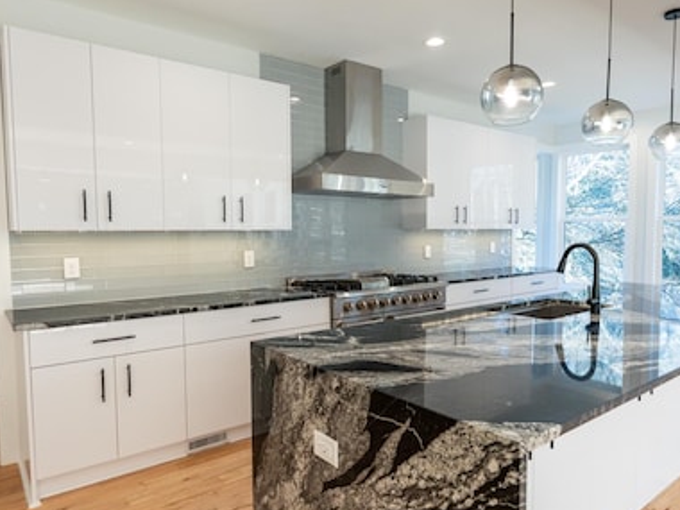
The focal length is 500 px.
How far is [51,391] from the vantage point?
7.70 ft

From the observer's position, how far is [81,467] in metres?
2.45

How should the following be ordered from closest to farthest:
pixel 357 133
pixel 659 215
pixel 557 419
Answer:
pixel 557 419 < pixel 357 133 < pixel 659 215

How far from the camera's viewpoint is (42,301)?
2785 millimetres

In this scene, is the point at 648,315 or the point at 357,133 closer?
the point at 648,315

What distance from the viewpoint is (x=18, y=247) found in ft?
8.93

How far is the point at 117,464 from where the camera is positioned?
2.61m

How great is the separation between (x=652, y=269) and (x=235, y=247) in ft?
14.7

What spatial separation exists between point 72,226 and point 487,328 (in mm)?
2144

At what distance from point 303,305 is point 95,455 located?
139 cm

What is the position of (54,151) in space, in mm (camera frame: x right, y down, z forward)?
(-1466, -531, 2557)

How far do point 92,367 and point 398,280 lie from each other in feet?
7.69

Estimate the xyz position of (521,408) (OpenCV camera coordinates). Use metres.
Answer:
(0.41, 0.35, 1.14)

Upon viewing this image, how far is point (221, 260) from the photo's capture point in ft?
11.4

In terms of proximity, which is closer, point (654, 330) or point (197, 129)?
point (654, 330)

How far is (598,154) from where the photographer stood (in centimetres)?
585

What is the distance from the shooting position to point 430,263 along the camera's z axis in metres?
4.89

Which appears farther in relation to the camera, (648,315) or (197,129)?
(197,129)

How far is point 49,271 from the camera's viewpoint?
282 cm

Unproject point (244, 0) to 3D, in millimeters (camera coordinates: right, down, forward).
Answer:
(-530, -1400, 2766)

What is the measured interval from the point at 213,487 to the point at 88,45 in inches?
94.0

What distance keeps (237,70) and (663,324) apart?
9.67 ft

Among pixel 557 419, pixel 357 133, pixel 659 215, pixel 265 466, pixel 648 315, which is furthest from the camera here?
pixel 659 215
